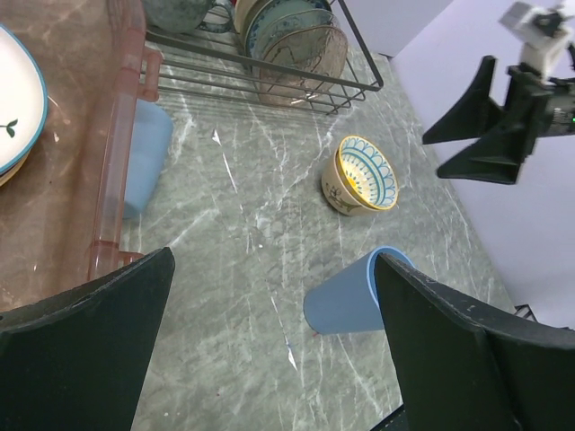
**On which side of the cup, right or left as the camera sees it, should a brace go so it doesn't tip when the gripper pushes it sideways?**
left

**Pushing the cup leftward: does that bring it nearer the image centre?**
no

